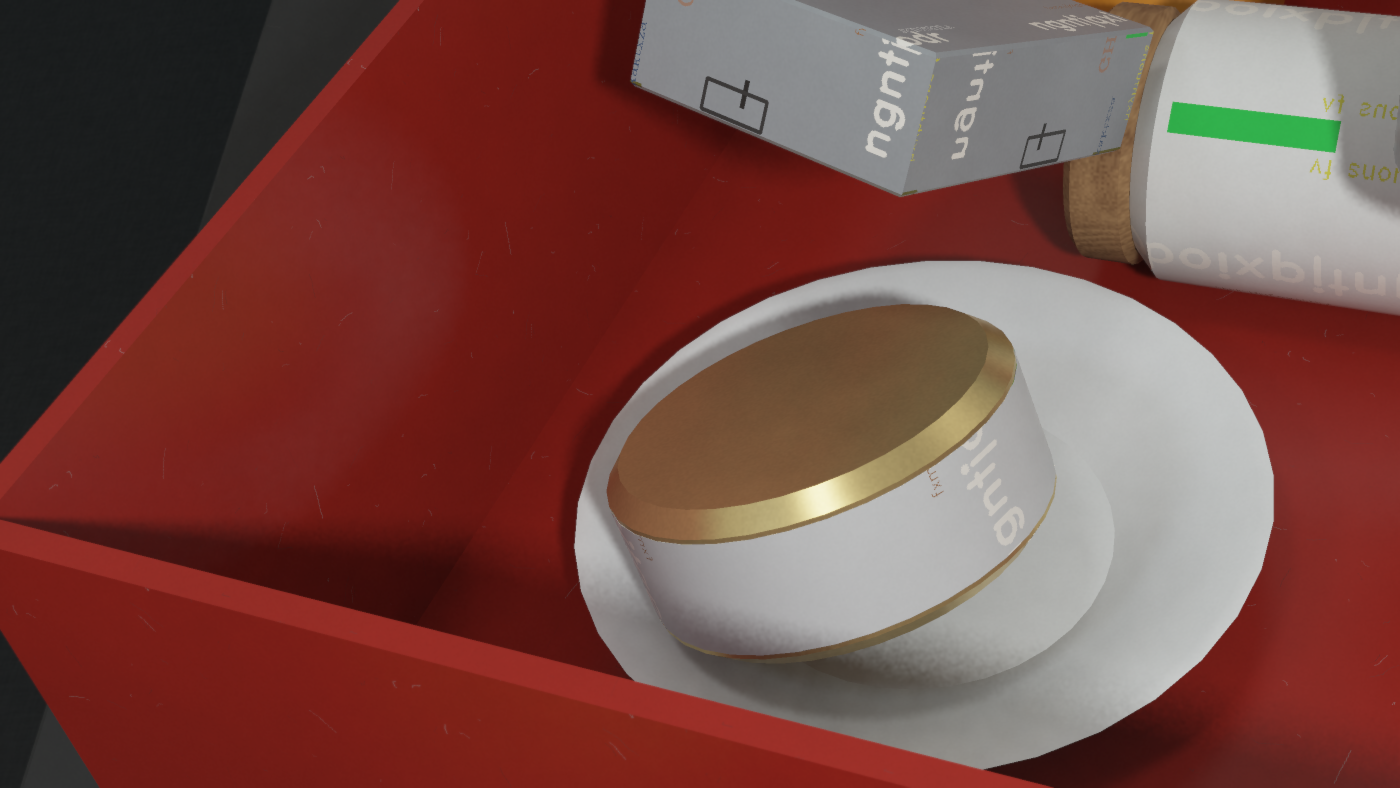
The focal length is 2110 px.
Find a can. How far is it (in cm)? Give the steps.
Pixel: (834, 484)
Endpoints: (635, 565), (1034, 406)
Size in pixels = √((1034 - 635)² + (565 - 406)²) = 430 px
Actual size ≈ 8.2 cm
Depth = focal length × actual size / size in pixels = 2110 × 8.2 / 430 = 40.2 cm
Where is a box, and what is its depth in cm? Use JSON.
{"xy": [902, 81], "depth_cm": 38.5}
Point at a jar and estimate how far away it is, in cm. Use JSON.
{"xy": [1254, 156], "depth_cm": 44.3}
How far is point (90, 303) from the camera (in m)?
1.76
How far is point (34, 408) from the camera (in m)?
1.67
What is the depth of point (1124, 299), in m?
0.47
